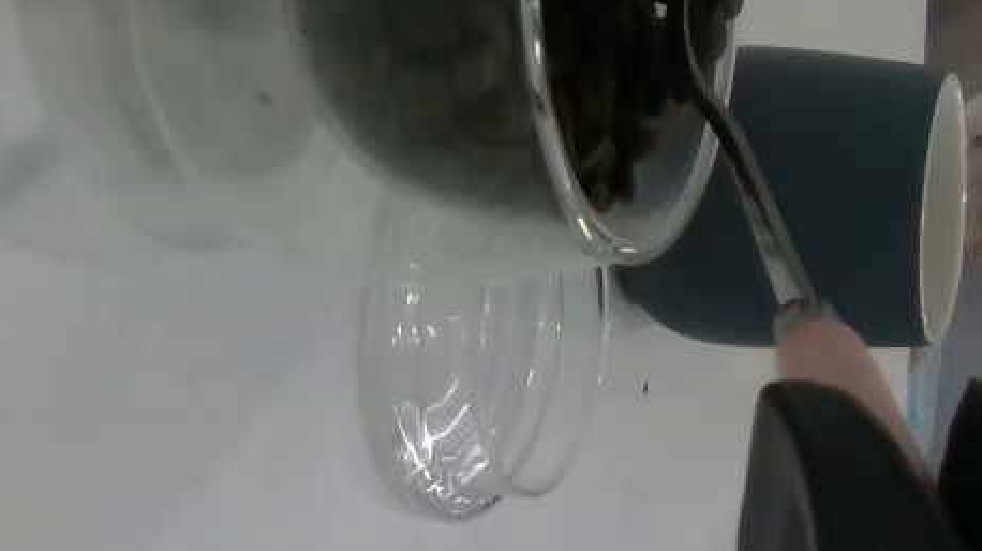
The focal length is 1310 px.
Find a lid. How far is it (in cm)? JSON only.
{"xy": [483, 376], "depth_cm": 33.7}
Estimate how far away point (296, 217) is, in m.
0.265
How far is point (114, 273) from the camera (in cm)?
22.1
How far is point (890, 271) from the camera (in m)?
0.352
